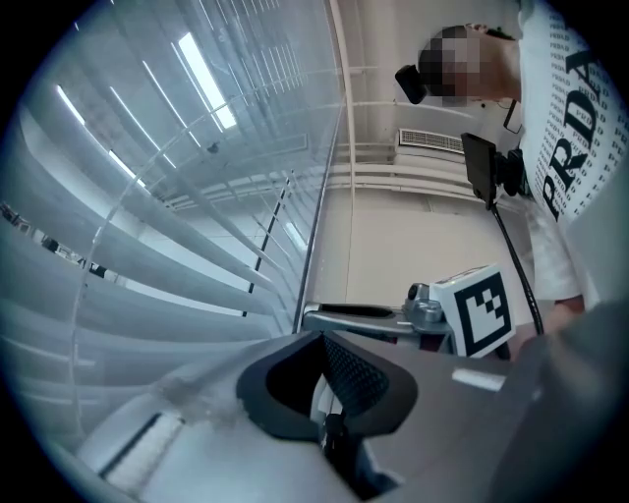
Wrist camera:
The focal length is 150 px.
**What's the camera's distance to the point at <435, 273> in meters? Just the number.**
1.38

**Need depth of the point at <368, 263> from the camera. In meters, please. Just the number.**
1.51

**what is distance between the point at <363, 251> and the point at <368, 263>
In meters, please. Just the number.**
0.14

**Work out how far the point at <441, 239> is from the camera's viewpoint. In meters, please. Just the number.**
1.54

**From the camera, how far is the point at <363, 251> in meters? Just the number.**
1.57

